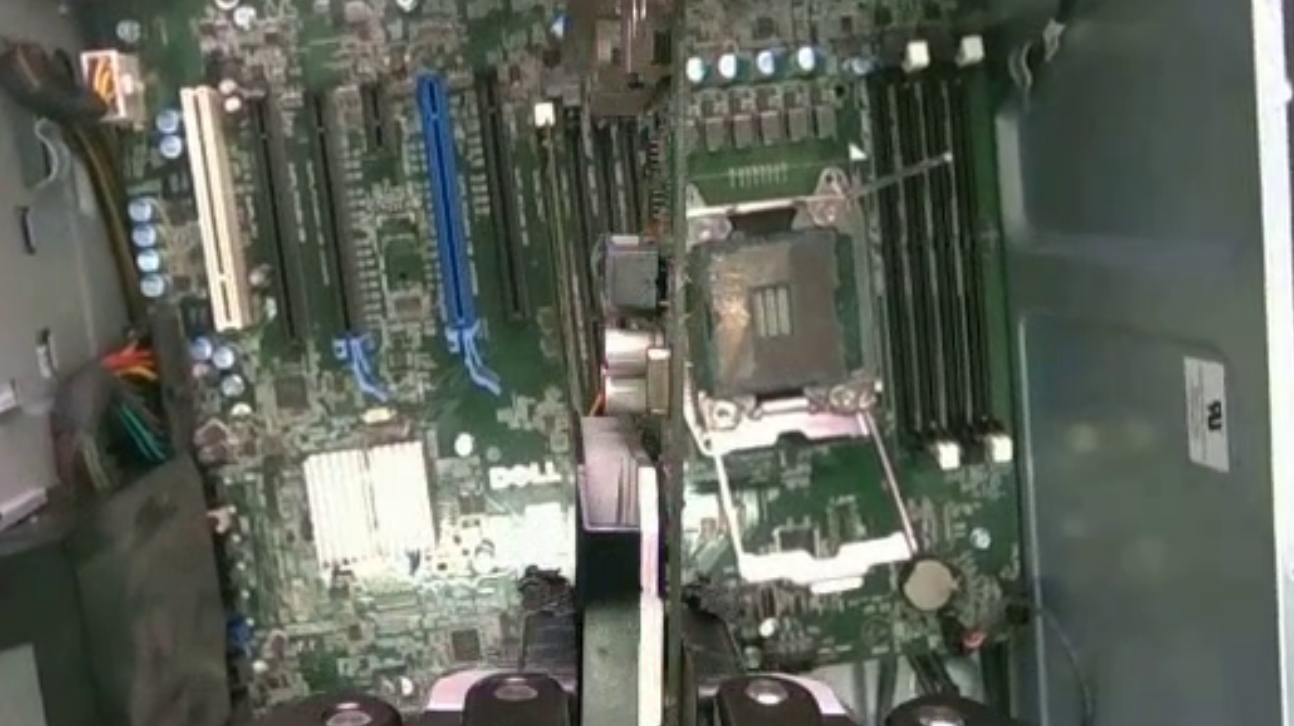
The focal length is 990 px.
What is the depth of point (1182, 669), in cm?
28.5
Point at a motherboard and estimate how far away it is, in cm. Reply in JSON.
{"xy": [380, 184], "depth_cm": 36.3}
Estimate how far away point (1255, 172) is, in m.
0.23
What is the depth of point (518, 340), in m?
0.37
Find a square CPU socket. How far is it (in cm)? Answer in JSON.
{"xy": [775, 332], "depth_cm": 37.4}
